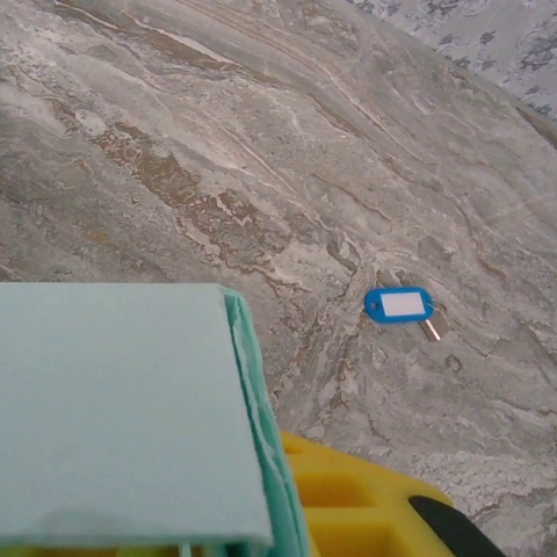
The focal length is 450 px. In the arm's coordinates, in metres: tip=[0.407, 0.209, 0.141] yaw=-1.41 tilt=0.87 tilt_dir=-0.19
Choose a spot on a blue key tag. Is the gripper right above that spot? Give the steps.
Blue key tag: pixel (398, 304)
Where the gripper would land: (112, 451)
Gap right in the picture ≈ 0.171 m
Gap up in the picture ≈ 0.083 m
Picture right, in the arm's axes = (cos(yaw), sin(yaw)) = (cos(-1.41), sin(-1.41)) = (0.160, -0.987)
Picture up, in the arm's axes = (-sin(yaw), cos(yaw)) = (0.987, 0.160)
Move = gap right × picture right + gap up × picture up = 0.171 × (0.160, -0.987) + 0.083 × (0.987, 0.160) = (0.109, -0.155) m
New position = tip + move = (0.407, 0.209) + (0.109, -0.155) = (0.516, 0.054) m
Length of the move = √(0.109² + (-0.155)²) = 0.189 m
Lined up (within 0.02 m)? 0.189 ≥ 0.02, so no
